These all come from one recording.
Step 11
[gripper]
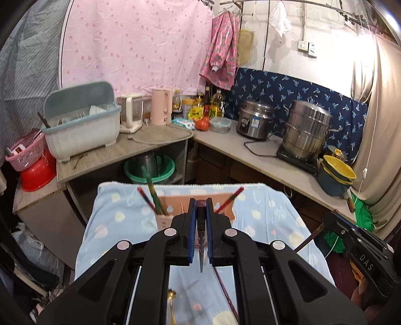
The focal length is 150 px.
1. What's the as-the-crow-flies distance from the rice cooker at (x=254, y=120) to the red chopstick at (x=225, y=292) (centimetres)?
96.3
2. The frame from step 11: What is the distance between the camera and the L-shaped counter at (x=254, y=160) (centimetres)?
78.7
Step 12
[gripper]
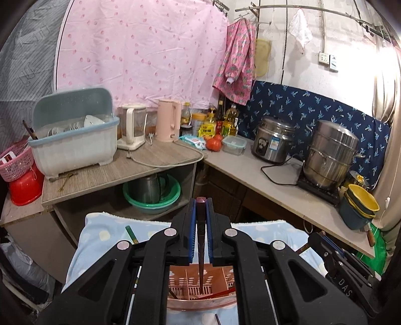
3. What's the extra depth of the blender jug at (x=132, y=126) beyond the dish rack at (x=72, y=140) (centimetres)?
27.4
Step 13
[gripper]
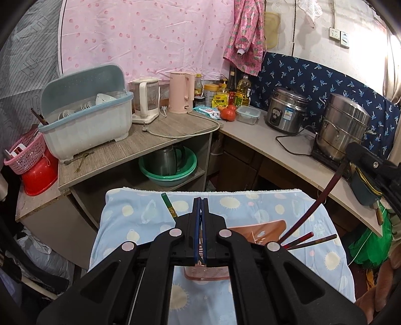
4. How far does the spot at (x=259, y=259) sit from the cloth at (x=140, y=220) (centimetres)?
37.0
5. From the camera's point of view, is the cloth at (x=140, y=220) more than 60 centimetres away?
No
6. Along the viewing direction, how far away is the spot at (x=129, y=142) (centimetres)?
57.7
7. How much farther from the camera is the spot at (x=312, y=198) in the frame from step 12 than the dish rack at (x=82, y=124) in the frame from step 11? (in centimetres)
11.4
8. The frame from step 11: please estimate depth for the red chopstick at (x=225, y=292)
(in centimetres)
26.2
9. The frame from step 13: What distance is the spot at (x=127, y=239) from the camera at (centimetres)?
32.1
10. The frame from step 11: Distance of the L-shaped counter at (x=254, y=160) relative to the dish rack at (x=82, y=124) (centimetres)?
84.8
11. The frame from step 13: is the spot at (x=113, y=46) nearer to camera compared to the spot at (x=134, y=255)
No
